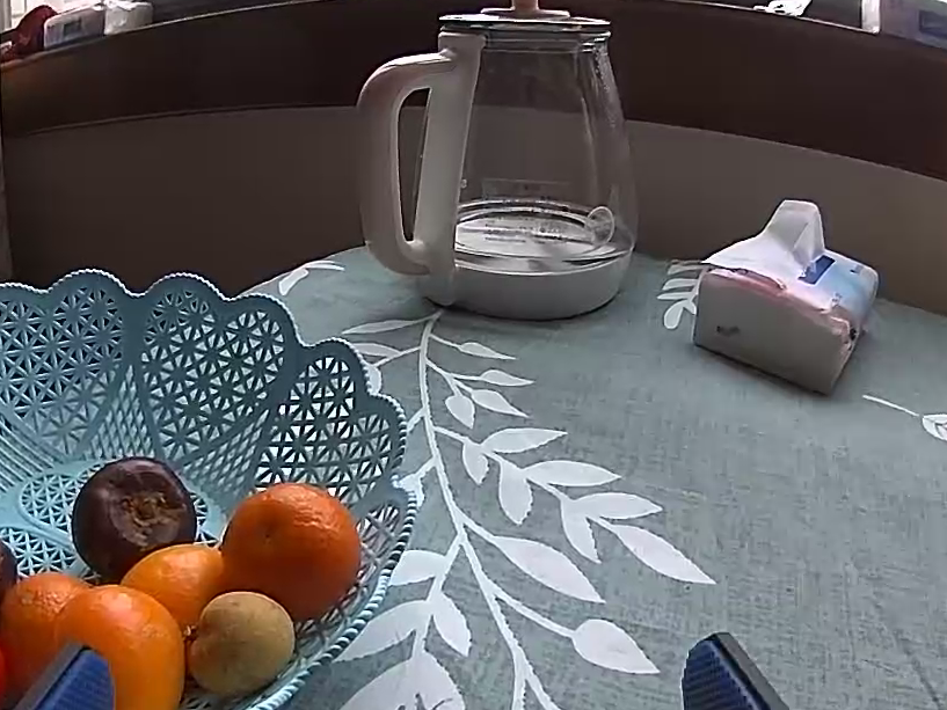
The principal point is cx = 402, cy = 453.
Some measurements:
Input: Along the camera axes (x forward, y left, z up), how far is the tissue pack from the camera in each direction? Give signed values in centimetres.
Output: 34.8, -21.1, 7.7
